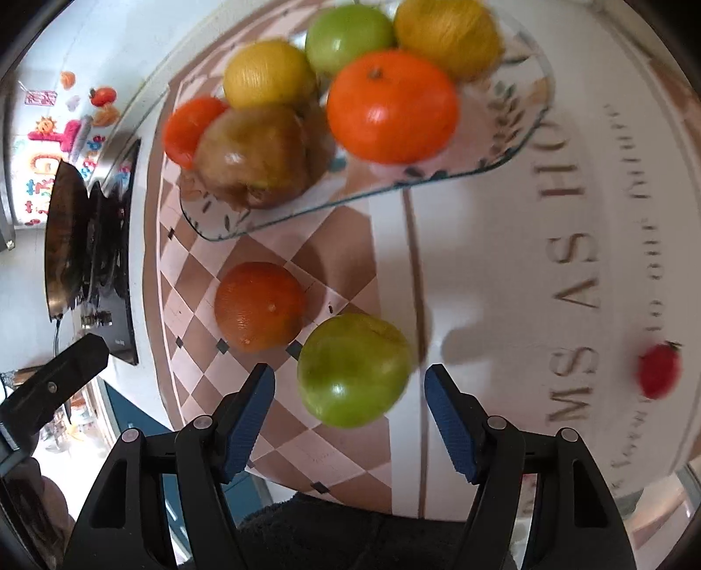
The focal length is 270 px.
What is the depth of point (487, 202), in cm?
12.0
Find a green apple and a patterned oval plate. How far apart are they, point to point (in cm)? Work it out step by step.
Green apple: pixel (356, 363), depth ≈ 10.7 cm
Patterned oval plate: pixel (502, 108), depth ≈ 9.7 cm
Gap in the image plane ≈ 14.6 cm
Depth gap = 10.7 - 9.7 = 1.0 cm
Distance = √(gap in the image plane² + depth gap²) = √(14.6² + 1.0²) = 14.6 cm
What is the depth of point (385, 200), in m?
0.143
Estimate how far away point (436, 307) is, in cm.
13.6
